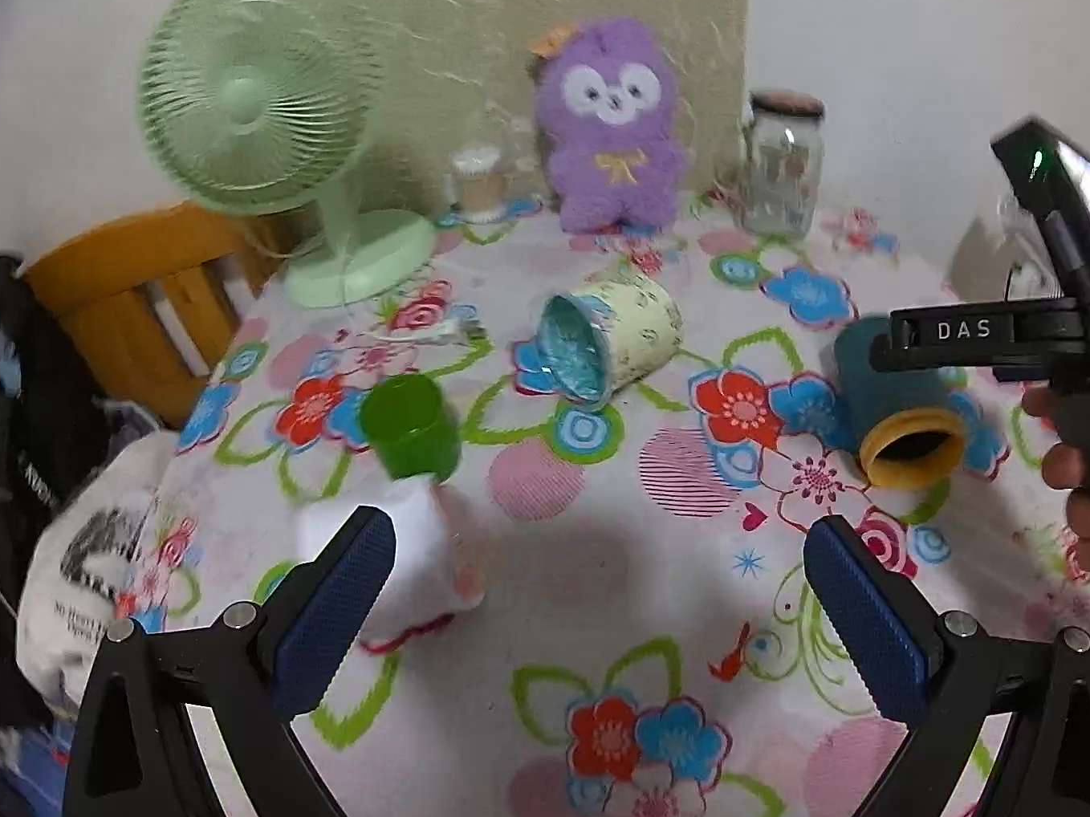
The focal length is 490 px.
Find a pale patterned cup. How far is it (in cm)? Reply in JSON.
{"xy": [608, 332], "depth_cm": 26.9}
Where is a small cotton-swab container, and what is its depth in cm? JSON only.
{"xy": [480, 180], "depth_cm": 48.3}
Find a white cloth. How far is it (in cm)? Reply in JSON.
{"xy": [424, 549], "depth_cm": 17.7}
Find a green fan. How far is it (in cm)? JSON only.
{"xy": [271, 115], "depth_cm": 25.7}
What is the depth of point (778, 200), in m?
0.430
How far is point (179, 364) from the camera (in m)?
0.596
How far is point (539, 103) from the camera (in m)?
0.437
